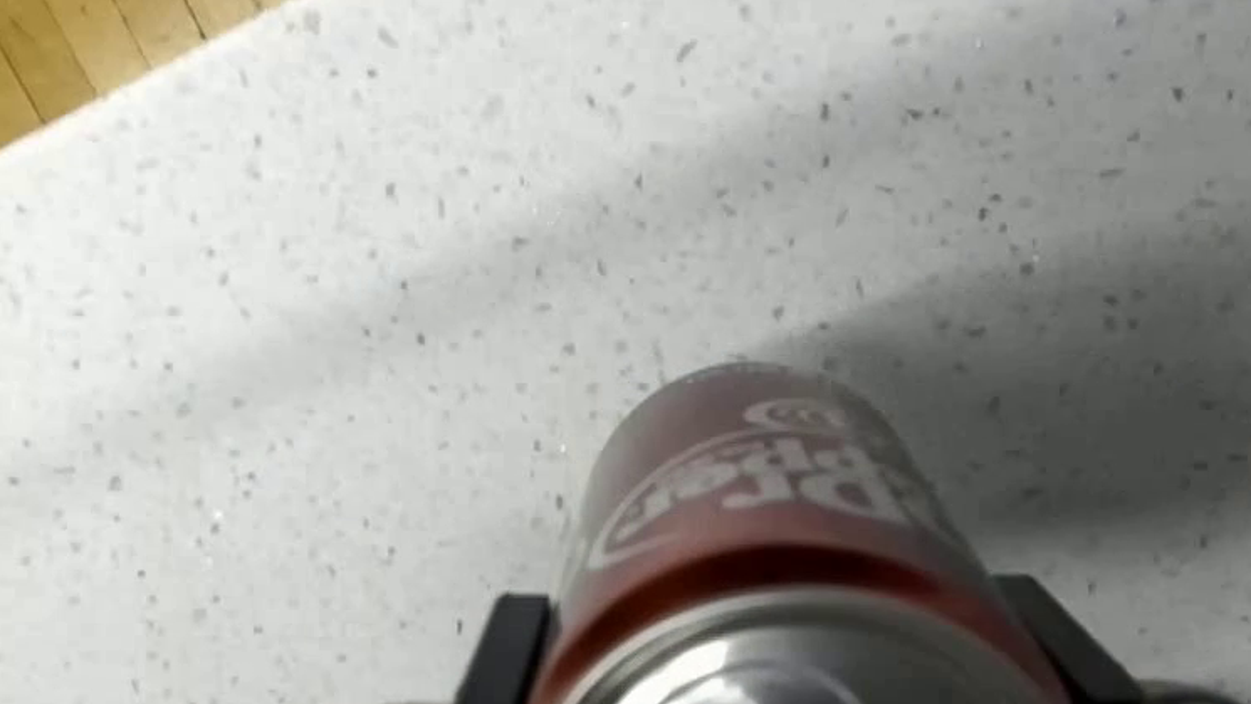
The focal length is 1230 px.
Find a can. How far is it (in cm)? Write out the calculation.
Position in the image: (801, 701)
Endpoints: (553, 639), (1031, 639)
Size in pixels = 1031 - 553 = 478 px
Physical size: about 4.8 cm
Distance from the camera = focal length * physical size / size in pixels = 1230 * 4.8 / 478 = 12.4 cm
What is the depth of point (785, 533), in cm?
12.6
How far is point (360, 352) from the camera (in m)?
0.26
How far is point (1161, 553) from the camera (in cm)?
25.8
